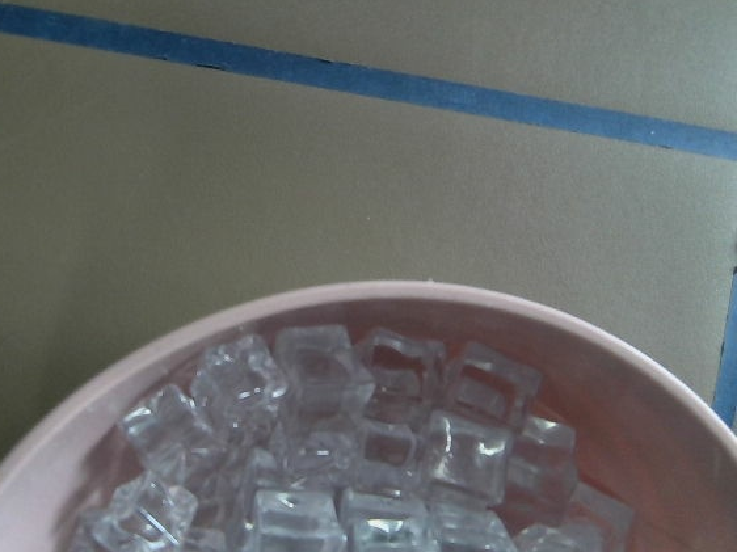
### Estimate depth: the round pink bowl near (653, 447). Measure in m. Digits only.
0.155

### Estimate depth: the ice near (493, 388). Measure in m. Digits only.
0.175

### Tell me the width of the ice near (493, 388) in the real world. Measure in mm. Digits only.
18

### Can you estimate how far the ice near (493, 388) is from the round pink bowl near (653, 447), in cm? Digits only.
4.2

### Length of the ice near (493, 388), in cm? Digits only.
2.6

